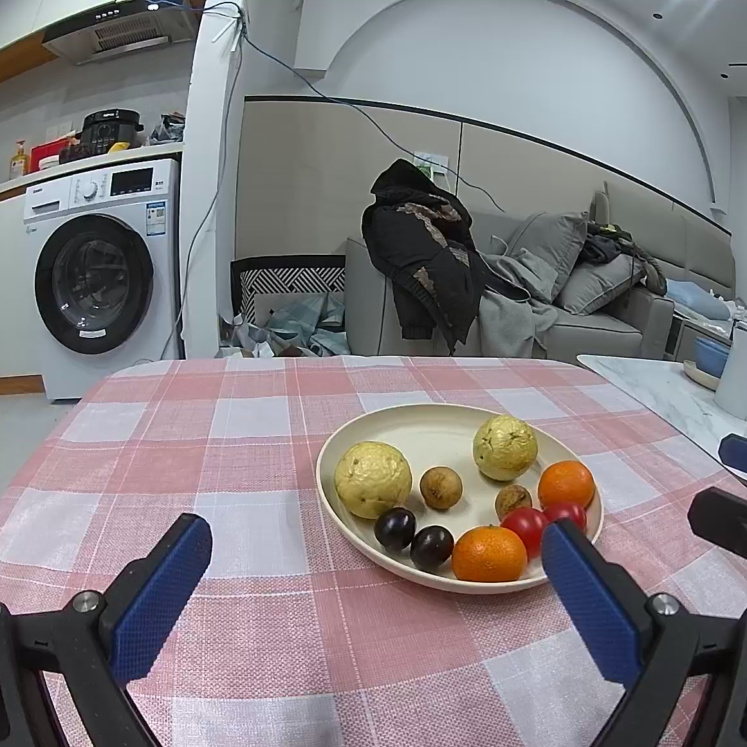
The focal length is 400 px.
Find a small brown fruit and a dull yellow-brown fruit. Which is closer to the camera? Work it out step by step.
Small brown fruit: at (441, 488), depth ≈ 24.7 cm
Dull yellow-brown fruit: at (373, 474), depth ≈ 22.1 cm
Compare the depths: 22.1 < 24.7
Closer: dull yellow-brown fruit
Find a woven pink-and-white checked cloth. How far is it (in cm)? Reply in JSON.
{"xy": [305, 674], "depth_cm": 14.8}
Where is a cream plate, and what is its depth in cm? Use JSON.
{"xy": [430, 433], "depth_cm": 33.9}
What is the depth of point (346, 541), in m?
0.230
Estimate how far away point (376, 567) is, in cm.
21.4
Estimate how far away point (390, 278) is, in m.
1.061
